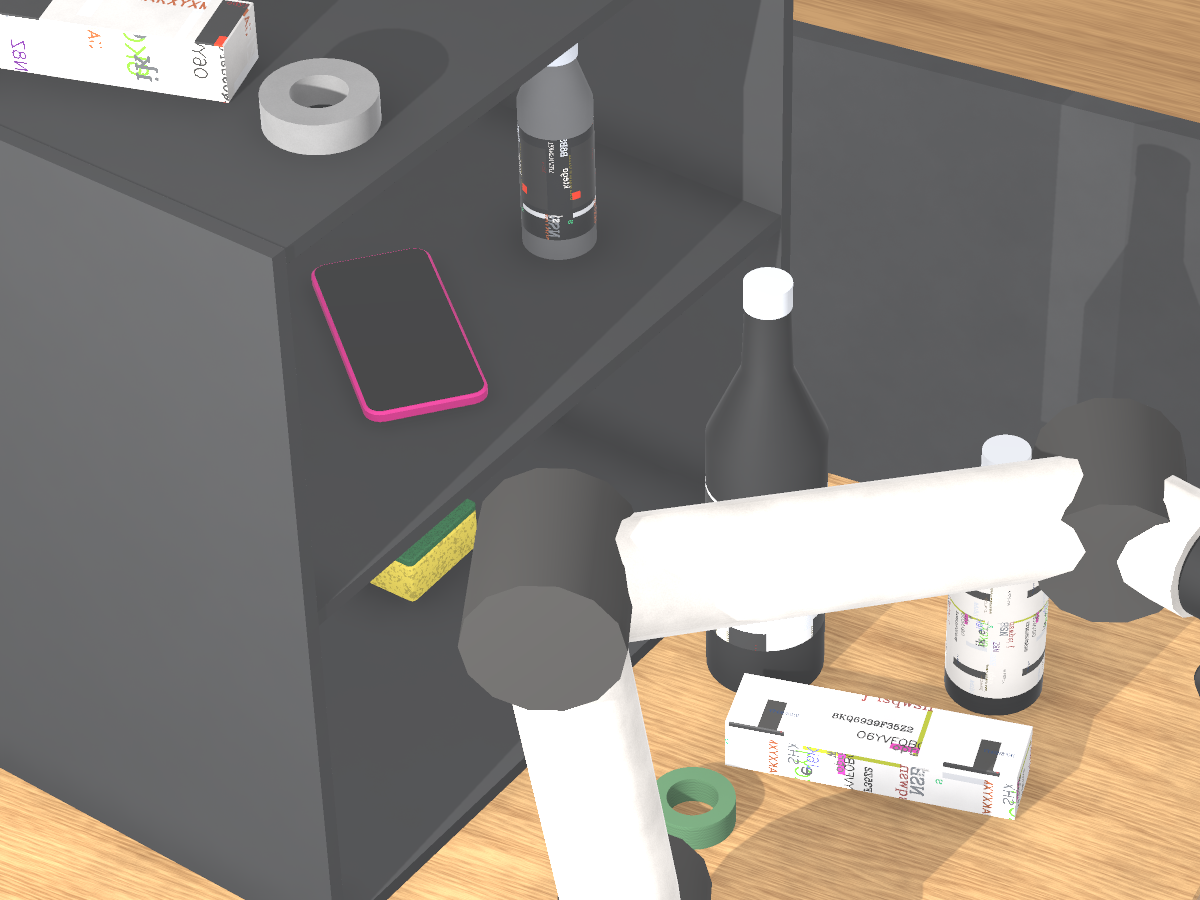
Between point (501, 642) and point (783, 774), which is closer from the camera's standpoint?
point (501, 642)

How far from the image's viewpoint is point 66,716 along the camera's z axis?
232.0cm

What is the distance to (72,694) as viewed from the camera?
2.302 metres

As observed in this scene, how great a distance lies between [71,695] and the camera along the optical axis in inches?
90.68

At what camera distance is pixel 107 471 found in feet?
7.056

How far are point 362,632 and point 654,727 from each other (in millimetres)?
206

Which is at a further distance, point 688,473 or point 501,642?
point 688,473

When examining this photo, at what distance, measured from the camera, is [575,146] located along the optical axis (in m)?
2.321

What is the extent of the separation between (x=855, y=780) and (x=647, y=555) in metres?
0.448

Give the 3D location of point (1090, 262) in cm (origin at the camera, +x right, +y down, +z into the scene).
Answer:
(36.0, -13.7, 280.5)

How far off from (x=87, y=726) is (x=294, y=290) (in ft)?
0.966

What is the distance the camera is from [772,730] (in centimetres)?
235.9

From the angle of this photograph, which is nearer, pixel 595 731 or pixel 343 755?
pixel 595 731

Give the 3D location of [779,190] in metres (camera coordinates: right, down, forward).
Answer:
(0.112, -0.162, 2.392)

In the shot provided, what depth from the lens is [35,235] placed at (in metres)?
2.071

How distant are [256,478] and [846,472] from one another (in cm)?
104.8

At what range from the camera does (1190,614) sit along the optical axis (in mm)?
2090
